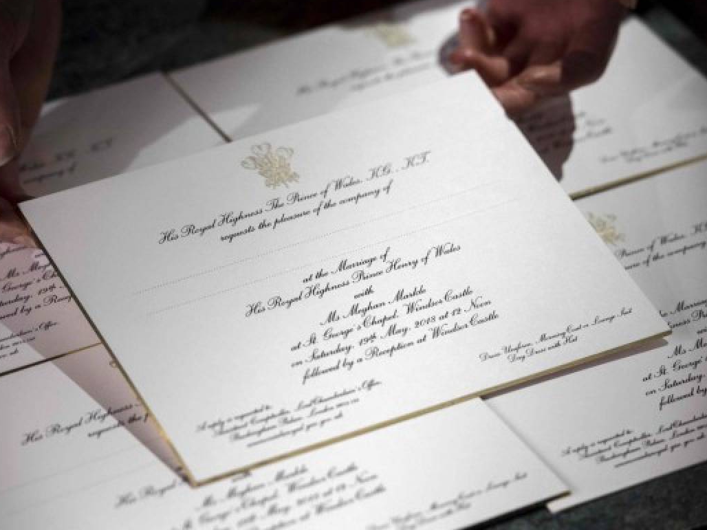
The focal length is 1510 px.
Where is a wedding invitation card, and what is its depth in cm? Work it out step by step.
Location: (338, 276)
Opposite edges: (80, 301), (604, 251)
Apparent size = sqrt((604 - 80)**2 + (301 - 251)**2) = 526 px
True size ~ 16.3 cm
Distance = focal length * true size / apparent size = 1510 * 16.3 / 526 = 46.8 cm
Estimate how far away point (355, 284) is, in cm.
46.8
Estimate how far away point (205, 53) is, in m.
0.607
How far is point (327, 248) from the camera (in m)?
0.474
